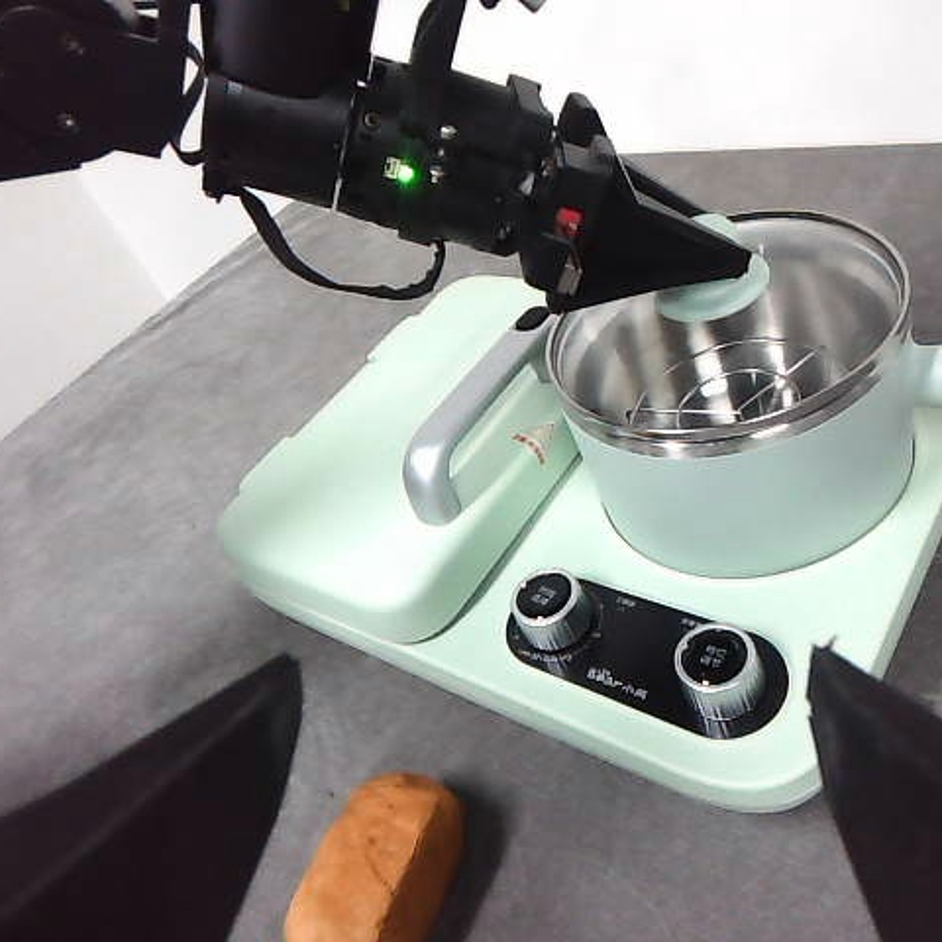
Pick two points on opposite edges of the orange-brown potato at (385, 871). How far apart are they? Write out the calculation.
Physical size: about 5.8 cm
Edges: (321, 842), (444, 898)
Apparent size = sqrt((444 - 321)^2 + (898 - 842)^2) = 135 px
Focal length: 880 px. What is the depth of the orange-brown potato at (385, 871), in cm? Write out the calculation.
Depth = focal length * physical size / apparent size = 880 * 5.8 / 135 = 37.8 cm
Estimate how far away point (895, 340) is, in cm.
34.5
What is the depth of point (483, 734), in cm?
44.5
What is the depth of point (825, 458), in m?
0.349
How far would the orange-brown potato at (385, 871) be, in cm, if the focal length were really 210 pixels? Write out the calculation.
Depth = focal length * physical size / apparent size = 210 * 5.8 / 135 = 9.0 cm
